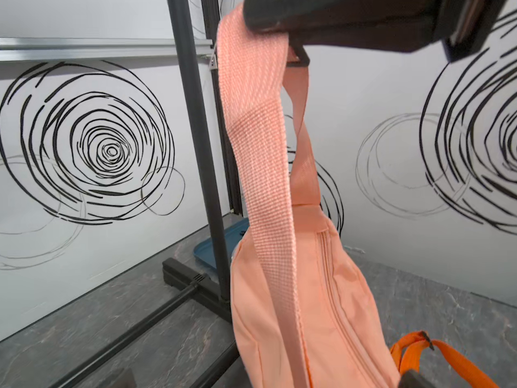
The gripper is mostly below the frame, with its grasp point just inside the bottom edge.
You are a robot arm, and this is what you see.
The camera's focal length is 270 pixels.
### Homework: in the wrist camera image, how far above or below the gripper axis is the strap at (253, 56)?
up: 95 millimetres

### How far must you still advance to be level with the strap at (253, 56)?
about 71 millimetres

